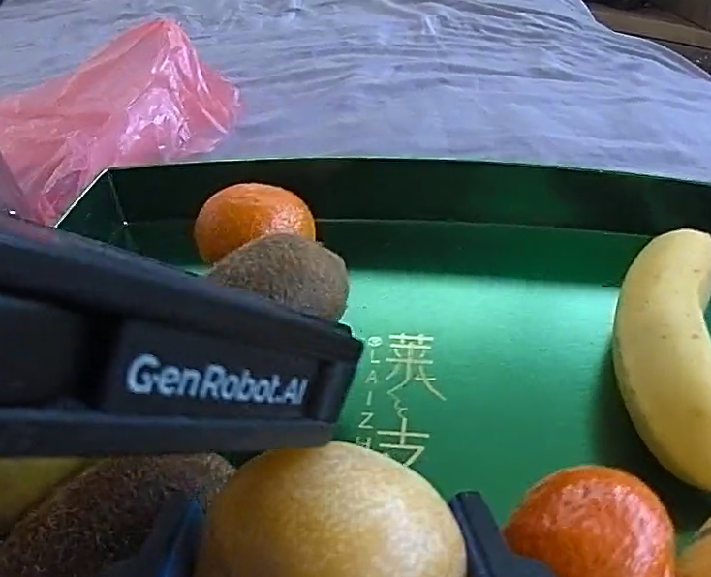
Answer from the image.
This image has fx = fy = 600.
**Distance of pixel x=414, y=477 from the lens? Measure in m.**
0.095 meters

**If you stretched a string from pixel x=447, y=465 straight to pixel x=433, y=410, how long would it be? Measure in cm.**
2.1 centimeters

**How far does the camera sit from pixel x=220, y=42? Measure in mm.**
564 millimeters

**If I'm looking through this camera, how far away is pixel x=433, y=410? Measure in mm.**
177 millimeters

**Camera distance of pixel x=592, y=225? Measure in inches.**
9.9 inches

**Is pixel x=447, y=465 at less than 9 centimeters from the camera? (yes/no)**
No

